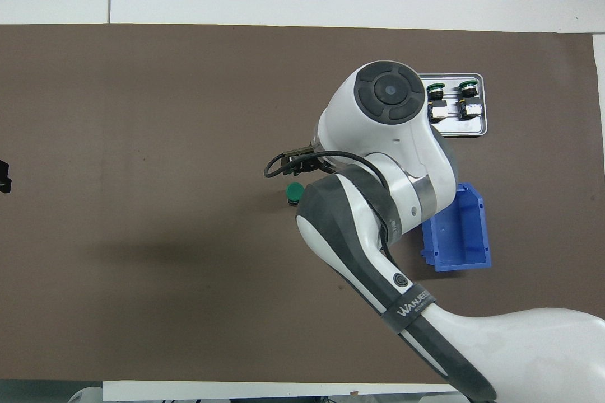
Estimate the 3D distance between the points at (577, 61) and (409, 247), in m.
0.584
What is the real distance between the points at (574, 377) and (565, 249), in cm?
69.0
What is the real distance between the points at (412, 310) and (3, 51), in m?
1.021
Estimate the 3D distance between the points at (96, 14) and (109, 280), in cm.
60.8
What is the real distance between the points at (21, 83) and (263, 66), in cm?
55.4
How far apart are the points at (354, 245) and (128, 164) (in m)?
0.638
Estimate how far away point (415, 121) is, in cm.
36.8
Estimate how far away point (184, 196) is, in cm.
85.2
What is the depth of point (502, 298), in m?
0.842
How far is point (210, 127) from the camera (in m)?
0.872
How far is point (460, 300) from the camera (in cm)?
83.8
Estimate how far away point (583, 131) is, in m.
0.878
